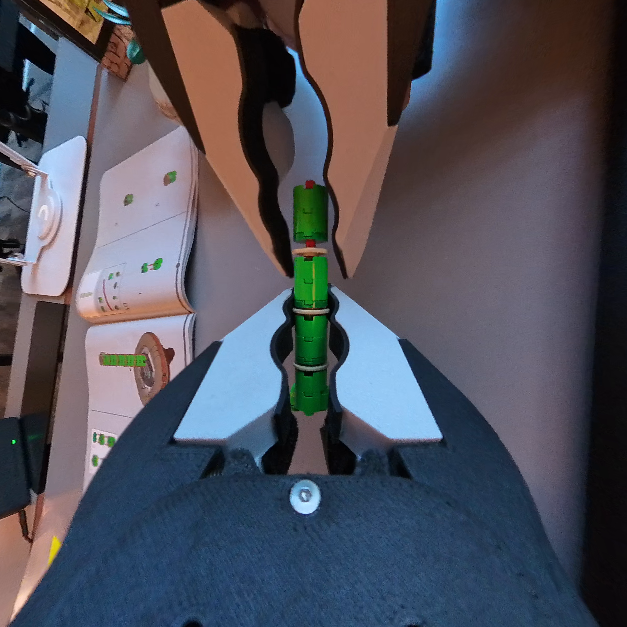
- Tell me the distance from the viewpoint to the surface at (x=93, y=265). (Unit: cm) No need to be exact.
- Roughly 31 cm from the viewpoint.
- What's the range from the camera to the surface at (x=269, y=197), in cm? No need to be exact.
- Maybe 12 cm.
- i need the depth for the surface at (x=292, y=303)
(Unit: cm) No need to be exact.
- 12 cm, roughly.
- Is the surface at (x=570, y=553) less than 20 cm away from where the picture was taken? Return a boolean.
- true
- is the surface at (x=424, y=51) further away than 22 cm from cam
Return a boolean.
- false
